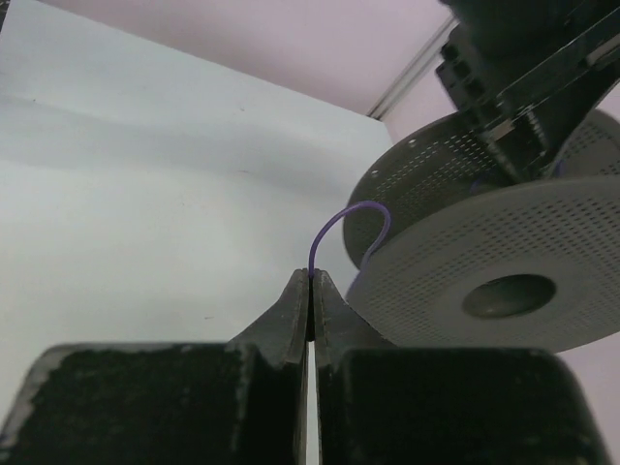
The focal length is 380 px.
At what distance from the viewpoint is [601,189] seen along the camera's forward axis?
0.16 m

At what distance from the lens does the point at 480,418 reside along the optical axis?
31 mm

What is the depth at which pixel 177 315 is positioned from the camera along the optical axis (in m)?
0.41

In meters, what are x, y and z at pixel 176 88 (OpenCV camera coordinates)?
(-0.209, -0.211, 0.587)

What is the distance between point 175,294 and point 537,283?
34.3cm

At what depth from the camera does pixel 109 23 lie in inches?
25.28

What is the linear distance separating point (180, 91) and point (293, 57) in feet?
0.92

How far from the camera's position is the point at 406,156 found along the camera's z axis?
219 mm

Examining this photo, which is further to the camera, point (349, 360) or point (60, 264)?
point (60, 264)

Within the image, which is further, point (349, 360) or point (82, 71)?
point (82, 71)

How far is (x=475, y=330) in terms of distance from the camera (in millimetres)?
261

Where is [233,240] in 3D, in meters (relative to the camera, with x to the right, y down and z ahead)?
(-0.102, 0.018, 0.494)

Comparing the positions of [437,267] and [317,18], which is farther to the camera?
[317,18]

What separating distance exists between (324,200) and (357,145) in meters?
0.20

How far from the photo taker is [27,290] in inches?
13.62

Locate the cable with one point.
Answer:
(357, 204)

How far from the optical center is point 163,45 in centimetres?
62.5

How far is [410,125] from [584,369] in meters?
0.56
